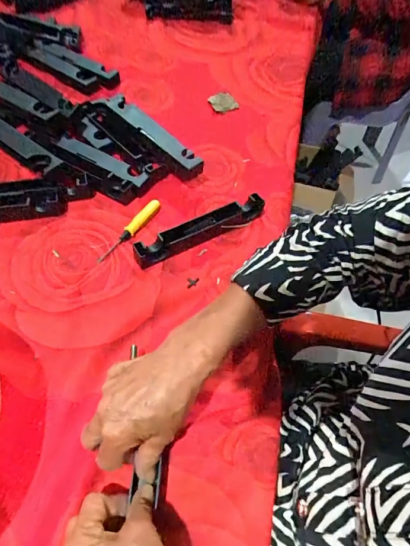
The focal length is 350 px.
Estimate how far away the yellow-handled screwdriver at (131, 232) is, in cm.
47.1
